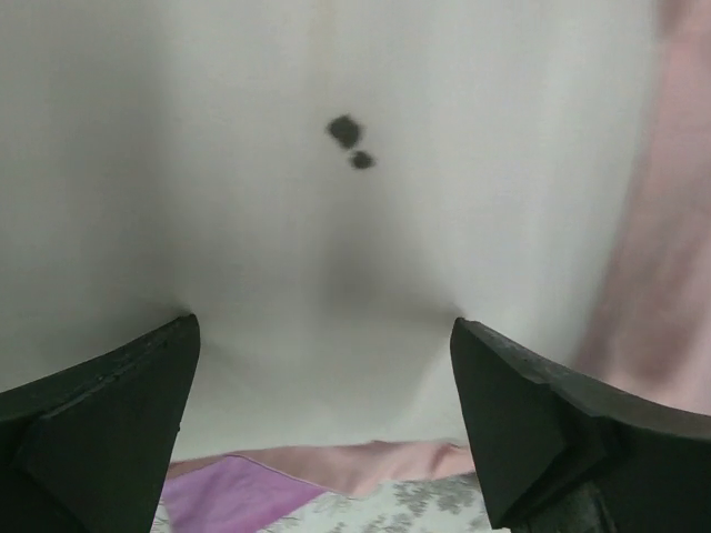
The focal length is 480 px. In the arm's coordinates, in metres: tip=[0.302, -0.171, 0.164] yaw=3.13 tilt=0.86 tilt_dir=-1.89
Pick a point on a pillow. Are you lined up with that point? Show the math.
Pillow: pixel (186, 167)
Where the gripper would land, going straight down: (309, 326)
Error right in the picture ≈ -0.040 m
Error up in the picture ≈ 0.049 m
Picture right, in the arm's axes = (cos(yaw), sin(yaw)) = (cos(3.13), sin(3.13)) = (-1.000, 0.012)
Picture up, in the arm's axes = (-sin(yaw), cos(yaw)) = (-0.012, -1.000)
Move = error right × picture right + error up × picture up = -0.040 × (-1.000, 0.012) + 0.049 × (-0.012, -1.000) = (0.039, -0.049) m
Goal = tip + move = (0.302, -0.171) + (0.039, -0.049) = (0.341, -0.220) m
Distance to move = √(0.039² + (-0.049)²) = 0.063 m
Lined up (within 0.02 m)? 0.063 ≥ 0.02, so no
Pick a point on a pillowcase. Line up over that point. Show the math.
Pillowcase: pixel (681, 223)
Where the gripper would land, going straight down: (309, 326)
Error right in the picture ≈ 0.157 m
Error up in the picture ≈ 0.037 m
Picture right, in the arm's axes = (cos(yaw), sin(yaw)) = (cos(3.13), sin(3.13)) = (-1.000, 0.012)
Picture up, in the arm's axes = (-sin(yaw), cos(yaw)) = (-0.012, -1.000)
Move = error right × picture right + error up × picture up = 0.157 × (-1.000, 0.012) + 0.037 × (-0.012, -1.000) = (-0.157, -0.035) m
Goal = tip + move = (0.302, -0.171) + (-0.157, -0.035) = (0.145, -0.206) m
Distance to move = √((-0.157)² + (-0.035)²) = 0.161 m
Lined up before moving (within 0.02 m)? 0.161 ≥ 0.02, so no
